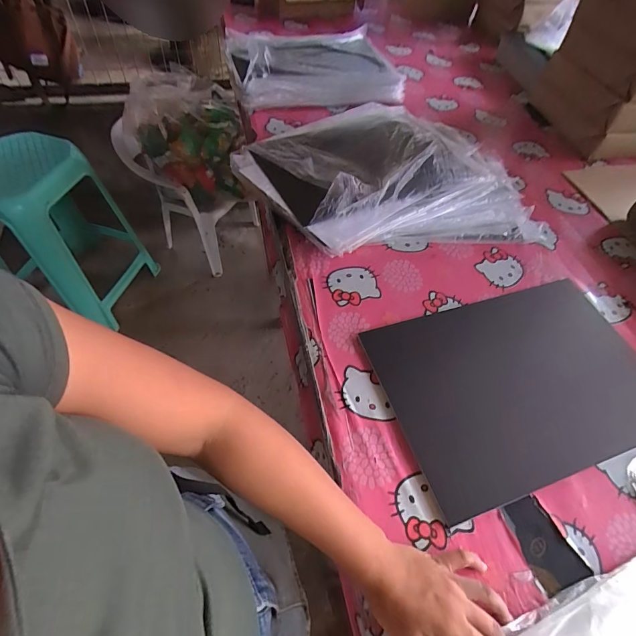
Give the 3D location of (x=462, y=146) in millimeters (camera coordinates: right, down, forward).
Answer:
(302, -356, 798)

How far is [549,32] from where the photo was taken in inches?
42.56

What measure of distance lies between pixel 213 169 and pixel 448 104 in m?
0.78

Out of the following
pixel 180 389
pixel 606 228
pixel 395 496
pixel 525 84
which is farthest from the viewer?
pixel 525 84

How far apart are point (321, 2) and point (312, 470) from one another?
1.25m

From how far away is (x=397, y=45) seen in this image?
3.516 feet

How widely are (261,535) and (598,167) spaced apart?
3.228 feet

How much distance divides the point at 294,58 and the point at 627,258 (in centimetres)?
84.4

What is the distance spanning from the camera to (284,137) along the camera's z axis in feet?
2.56

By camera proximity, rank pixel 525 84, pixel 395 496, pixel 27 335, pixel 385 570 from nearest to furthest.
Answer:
pixel 27 335, pixel 385 570, pixel 395 496, pixel 525 84

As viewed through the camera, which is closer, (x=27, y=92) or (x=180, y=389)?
(x=180, y=389)

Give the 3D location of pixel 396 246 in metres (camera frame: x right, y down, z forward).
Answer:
(0.133, -0.121, 0.650)

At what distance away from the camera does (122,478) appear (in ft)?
0.57

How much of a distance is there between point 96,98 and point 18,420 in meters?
1.80

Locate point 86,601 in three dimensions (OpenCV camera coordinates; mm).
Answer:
(-87, 106, 143)

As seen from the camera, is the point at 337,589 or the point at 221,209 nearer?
the point at 337,589

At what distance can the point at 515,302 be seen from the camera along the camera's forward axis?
1.960 feet

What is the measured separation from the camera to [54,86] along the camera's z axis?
1470 mm

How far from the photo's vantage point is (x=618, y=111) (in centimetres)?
76.2

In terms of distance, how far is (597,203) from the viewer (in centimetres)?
76.7

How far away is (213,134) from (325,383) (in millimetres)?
1121

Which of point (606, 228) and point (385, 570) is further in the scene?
point (606, 228)

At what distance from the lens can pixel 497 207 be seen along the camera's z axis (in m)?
0.70
